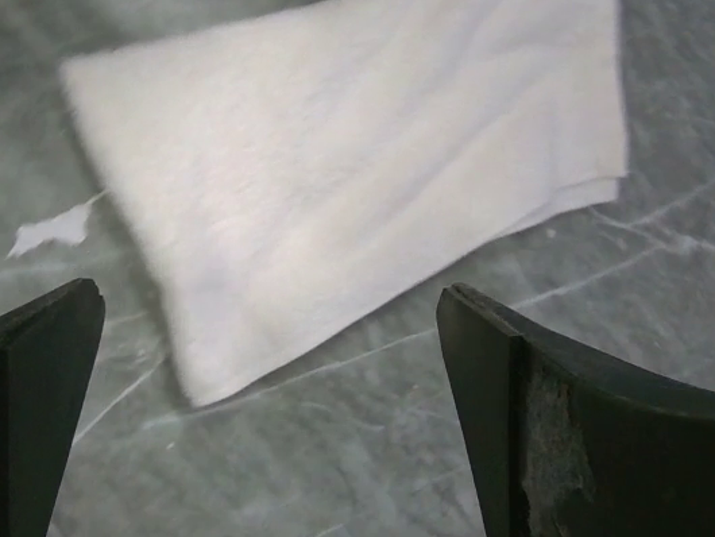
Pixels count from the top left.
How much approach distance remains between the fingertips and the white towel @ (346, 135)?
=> 13.5 cm
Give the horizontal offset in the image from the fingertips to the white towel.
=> right: 3.2 cm
